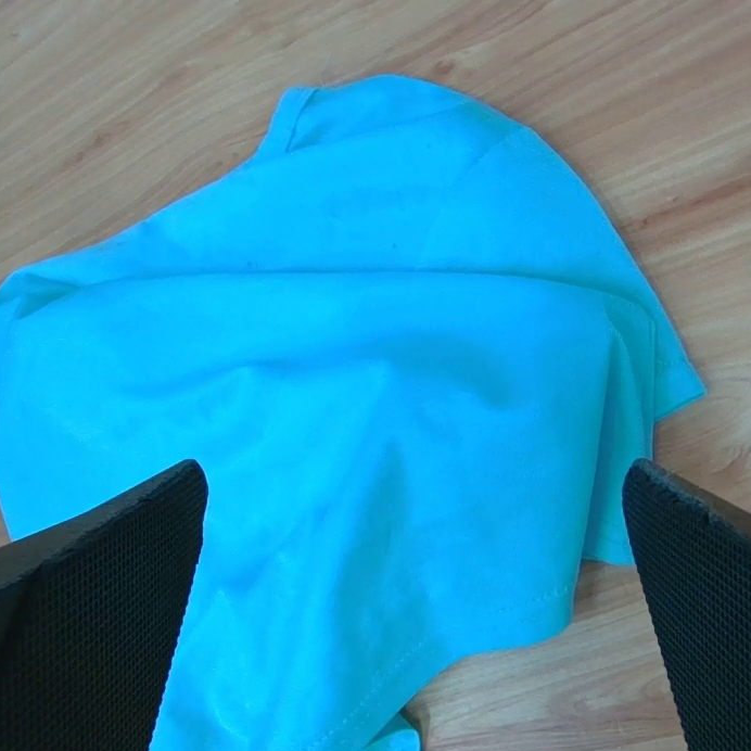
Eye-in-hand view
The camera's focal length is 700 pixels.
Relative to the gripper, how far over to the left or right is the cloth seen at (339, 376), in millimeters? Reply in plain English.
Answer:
The side-to-side move that centers the gripper on the cloth seen at (339, 376) is 35 millimeters left.
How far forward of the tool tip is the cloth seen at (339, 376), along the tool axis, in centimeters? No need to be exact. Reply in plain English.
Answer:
The approach depth from the fingertips to the cloth seen at (339, 376) is about 11 centimeters.
